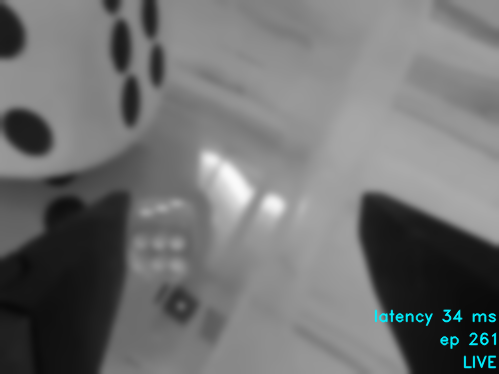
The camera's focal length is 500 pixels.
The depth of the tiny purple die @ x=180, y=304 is 24.9 cm.
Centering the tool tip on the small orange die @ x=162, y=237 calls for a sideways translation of 1.8 cm left.
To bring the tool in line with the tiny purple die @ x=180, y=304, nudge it left.
